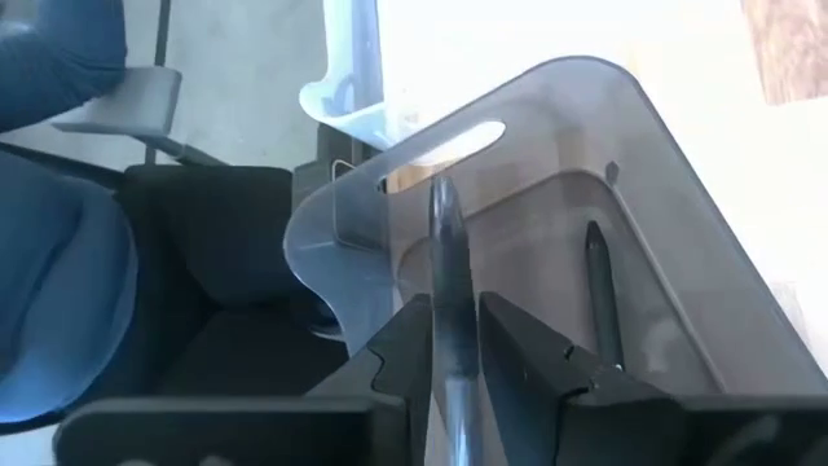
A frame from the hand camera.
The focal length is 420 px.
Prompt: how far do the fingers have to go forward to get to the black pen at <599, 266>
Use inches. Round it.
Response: The remaining forward travel before the fingers are even with the black pen at <599, 266> is 3 inches.

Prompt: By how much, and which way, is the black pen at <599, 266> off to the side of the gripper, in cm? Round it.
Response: Seen from the wrist camera, the black pen at <599, 266> is offset from the fingertips by 7 centimeters to the right.

